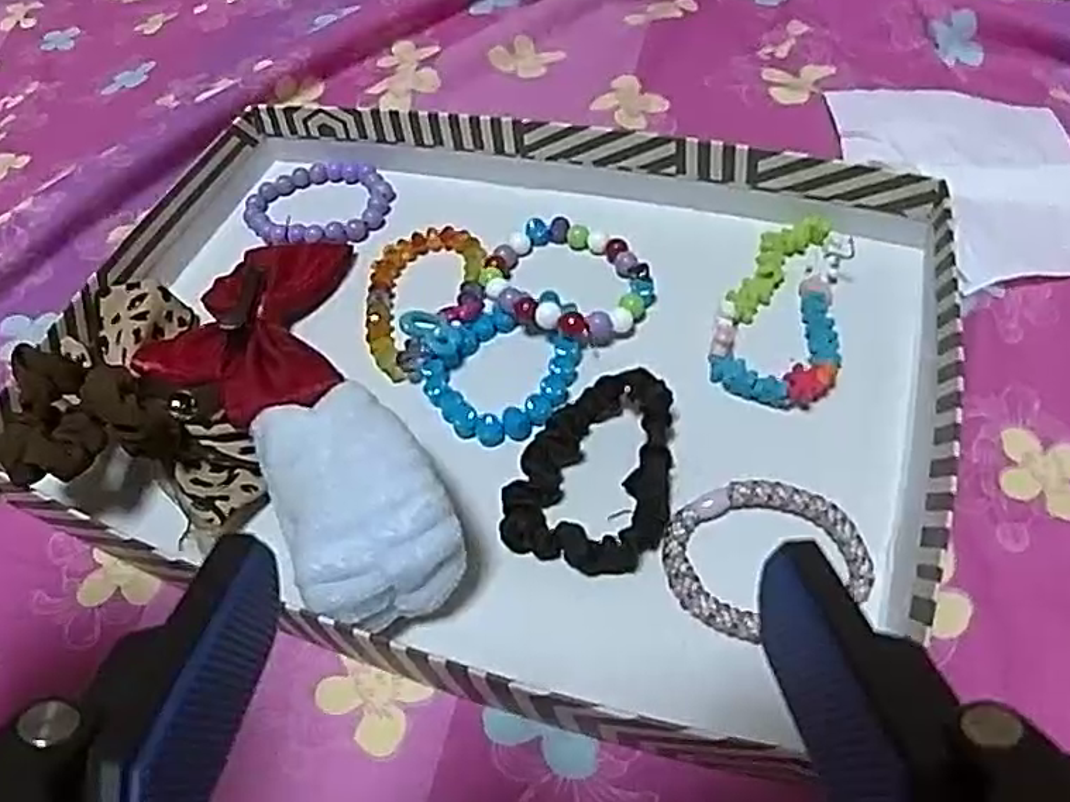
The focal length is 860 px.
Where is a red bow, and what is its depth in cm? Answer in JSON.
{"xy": [248, 357], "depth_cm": 30.7}
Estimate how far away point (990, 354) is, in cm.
29.0
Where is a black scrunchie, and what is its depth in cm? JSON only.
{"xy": [553, 453], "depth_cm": 27.7}
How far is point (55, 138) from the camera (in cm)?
52.0
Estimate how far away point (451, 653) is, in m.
0.244
